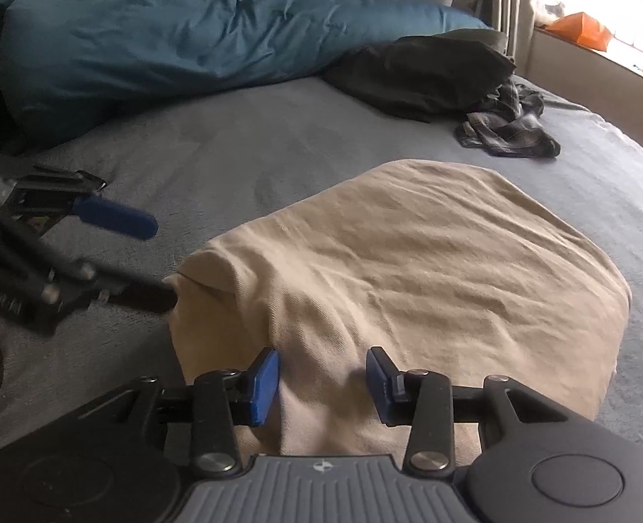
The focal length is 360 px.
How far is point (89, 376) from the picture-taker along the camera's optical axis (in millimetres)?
194

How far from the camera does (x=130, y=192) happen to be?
1.116 feet

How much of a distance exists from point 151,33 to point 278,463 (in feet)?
1.957

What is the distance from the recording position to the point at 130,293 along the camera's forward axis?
0.144 meters

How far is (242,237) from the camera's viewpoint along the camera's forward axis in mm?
205

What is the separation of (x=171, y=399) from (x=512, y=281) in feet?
0.645

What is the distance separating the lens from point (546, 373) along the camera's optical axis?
6.13 inches

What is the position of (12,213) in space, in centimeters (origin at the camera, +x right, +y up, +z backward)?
(-16.6, 2.7, -14.3)

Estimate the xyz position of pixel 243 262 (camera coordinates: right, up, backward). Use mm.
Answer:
(-38, 0, -174)

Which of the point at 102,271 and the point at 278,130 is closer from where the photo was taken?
the point at 102,271

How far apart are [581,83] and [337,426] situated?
160.0cm

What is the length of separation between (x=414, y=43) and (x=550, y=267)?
524mm

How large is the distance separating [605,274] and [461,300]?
127mm

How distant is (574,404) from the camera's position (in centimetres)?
14.0

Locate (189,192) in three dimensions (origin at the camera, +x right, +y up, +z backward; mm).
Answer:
(-128, 67, -336)

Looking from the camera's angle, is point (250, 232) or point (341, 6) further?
point (341, 6)

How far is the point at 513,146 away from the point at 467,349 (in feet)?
1.191

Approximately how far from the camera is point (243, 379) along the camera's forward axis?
95mm

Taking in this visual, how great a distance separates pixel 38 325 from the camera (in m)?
0.099

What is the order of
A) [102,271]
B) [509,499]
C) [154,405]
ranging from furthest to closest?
[102,271] → [154,405] → [509,499]

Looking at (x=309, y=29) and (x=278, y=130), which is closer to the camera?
(x=278, y=130)

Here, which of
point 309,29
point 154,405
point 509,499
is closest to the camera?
point 509,499

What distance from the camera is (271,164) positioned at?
37.2 cm
